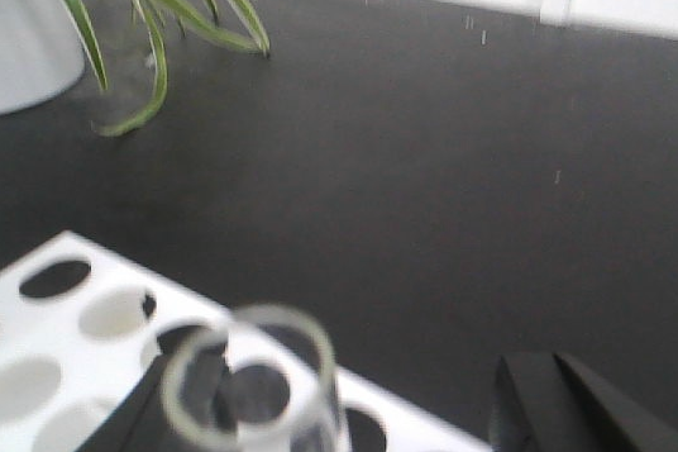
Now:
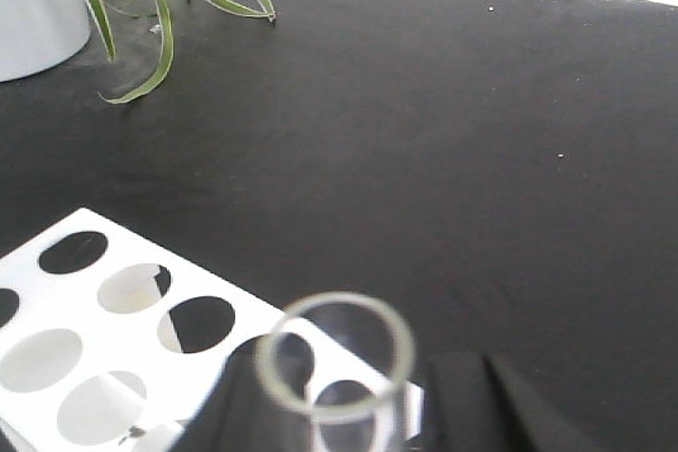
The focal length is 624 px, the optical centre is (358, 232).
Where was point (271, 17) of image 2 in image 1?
[265, 49]
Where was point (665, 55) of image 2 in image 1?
[658, 79]
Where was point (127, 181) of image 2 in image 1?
[118, 209]
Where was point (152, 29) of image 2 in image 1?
[147, 63]
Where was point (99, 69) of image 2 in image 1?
[92, 101]
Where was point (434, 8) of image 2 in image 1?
[427, 40]
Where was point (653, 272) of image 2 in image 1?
[659, 290]
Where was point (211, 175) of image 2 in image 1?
[204, 201]
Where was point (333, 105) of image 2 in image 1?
[327, 132]
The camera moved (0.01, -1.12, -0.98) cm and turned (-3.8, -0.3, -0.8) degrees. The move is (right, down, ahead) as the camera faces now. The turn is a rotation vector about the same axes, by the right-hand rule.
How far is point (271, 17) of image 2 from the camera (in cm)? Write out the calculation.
Same point in image 1: (265, 49)
Lens distortion: small
With the camera's turn undone = (265, 49) rotated by (3.8, 0.3, 0.8) degrees = (269, 2)
Shift in y = 2 − 17 = -15 px
Pixels from centre = 2 − 232 = -230 px
Depth = (focal length × move down − pixels from centre × move ahead) / shift = (624 × (-1.12) − (-230) × (-0.98)) / (-15) = (-698.88 − 225.4) / (-15) = -924.28 / (-15) = 61.6 cm
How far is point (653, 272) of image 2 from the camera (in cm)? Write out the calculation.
Same point in image 1: (659, 290)
Lens distortion: small
With the camera's turn undone = (659, 290) rotated by (3.8, 0.3, 0.8) degrees = (661, 253)
Shift in y = 253 − 272 = -19 px
Pixels from centre = 253 − 232 = 21 px
Depth = (focal length × move down − pixels from centre × move ahead) / shift = (624 × (-1.12) − 21 × (-0.98)) / (-19) = (-698.88 − (-20.58)) / (-19) = -678.3 / (-19) = 35.7 cm
